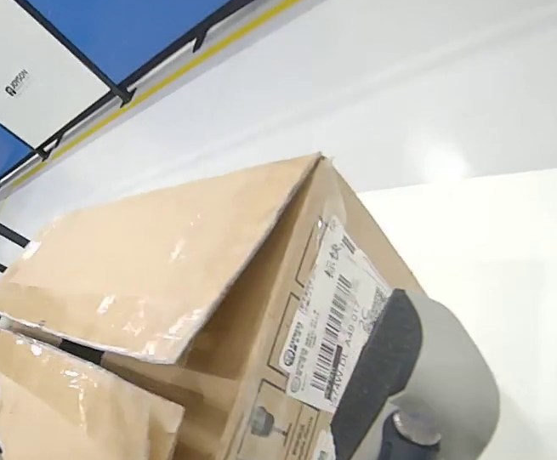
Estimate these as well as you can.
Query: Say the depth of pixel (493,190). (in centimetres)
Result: 32.6 cm
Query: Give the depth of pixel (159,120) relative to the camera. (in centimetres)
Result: 235.7 cm
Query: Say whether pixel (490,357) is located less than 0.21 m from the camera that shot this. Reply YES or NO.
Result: NO
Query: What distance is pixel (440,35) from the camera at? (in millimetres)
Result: 1426 mm
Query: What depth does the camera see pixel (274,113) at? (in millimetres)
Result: 1729 mm
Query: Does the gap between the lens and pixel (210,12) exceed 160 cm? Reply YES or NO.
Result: YES
